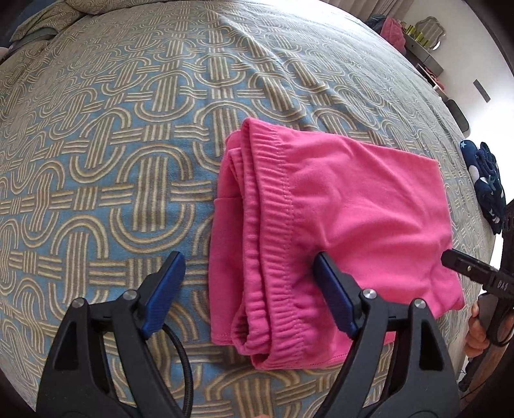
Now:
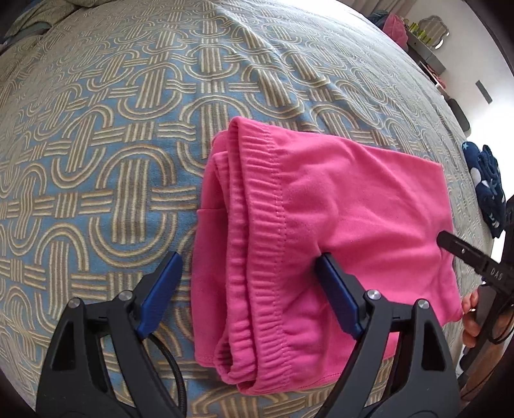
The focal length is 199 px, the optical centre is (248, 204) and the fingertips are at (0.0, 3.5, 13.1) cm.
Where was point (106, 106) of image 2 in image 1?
[123, 109]
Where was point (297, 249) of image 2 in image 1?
[304, 229]
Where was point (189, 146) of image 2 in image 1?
[204, 146]
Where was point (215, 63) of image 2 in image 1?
[223, 71]
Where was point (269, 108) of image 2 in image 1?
[274, 112]
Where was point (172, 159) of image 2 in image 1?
[189, 156]
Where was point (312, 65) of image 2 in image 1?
[312, 72]
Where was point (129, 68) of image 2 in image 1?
[143, 74]
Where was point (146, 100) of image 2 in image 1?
[161, 104]
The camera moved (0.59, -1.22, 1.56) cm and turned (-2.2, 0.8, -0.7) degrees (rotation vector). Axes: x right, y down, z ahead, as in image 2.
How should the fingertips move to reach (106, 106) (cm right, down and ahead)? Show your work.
In image 1: (123, 109)
Lens distortion: too large to triangulate
Depth: about 13.7 cm
Right of the camera: about -13.7 cm
Down from the camera: about -9.4 cm
Offset = (right, down, depth) - fingertips = (-13.7, -9.4, 13.7) - (0.0, 3.5, 13.1) = (-13.7, -12.9, 0.6) cm
Between the fingers? no
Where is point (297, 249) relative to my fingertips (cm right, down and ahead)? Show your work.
In image 1: (304, 229)
Lens distortion: small
Without the rotation = (304, 229) rotated by (2.2, -0.8, 0.7) degrees = (301, 222)
Disparity in y = 222 - 249 = -27 px
Pixels from centre = 222 - 204 = 18 px
Depth = (focal length * move down - pixels from centre * move ahead) / disparity = (199 * (-1.22) - 18 * 1.56) / (-27) = (-242.78 - 28.08) / (-27) = -270.86 / (-27) = 10.0 cm
Right of the camera: about 2.6 cm
Down from the camera: about 2.4 cm
Offset = (right, down, depth) - fingertips = (2.6, 2.4, 10.0) - (0.0, 3.5, 13.1) = (2.6, -1.1, -3.1) cm
Between the fingers? no
